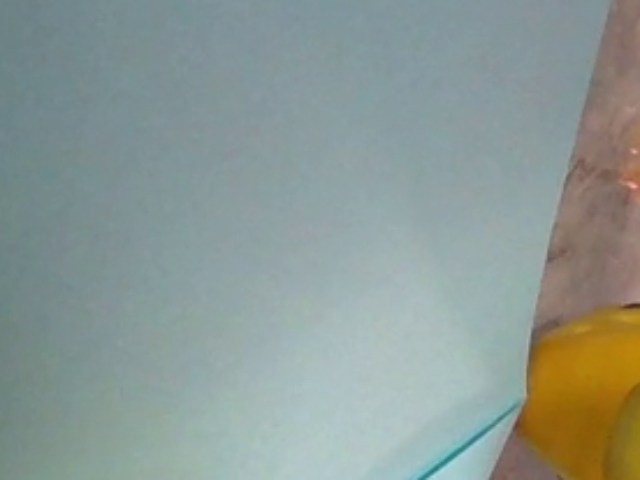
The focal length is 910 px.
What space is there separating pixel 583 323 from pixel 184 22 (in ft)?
0.383

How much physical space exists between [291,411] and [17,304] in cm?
4.0

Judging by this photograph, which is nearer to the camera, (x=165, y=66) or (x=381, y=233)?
(x=165, y=66)

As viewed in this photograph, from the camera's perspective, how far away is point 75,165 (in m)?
0.064

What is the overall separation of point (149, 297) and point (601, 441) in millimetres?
106

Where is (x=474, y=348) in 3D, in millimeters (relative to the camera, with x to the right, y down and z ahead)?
(22, 16, 134)

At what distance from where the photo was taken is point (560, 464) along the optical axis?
157mm

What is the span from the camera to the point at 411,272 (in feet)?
0.363

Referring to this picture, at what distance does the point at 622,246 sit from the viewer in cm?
22.4

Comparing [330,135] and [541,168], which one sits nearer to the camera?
[330,135]

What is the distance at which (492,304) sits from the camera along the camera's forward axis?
135mm

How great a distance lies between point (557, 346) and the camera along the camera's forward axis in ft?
0.506

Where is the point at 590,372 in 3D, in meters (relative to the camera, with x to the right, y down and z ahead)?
(0.044, 0.022, 0.155)

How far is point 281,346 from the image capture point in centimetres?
9.1

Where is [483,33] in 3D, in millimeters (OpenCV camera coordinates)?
(18, -23, 109)

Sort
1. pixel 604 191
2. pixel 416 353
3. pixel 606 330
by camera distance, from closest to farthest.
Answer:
pixel 416 353 < pixel 606 330 < pixel 604 191

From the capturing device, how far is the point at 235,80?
0.250 ft

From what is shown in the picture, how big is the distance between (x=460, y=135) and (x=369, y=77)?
2.3 centimetres

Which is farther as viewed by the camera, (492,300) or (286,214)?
(492,300)

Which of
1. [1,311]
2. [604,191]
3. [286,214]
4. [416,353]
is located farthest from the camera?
[604,191]

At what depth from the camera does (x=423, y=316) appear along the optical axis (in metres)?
0.117

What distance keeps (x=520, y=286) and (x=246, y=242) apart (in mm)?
71

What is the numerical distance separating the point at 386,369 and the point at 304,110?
4.0 cm
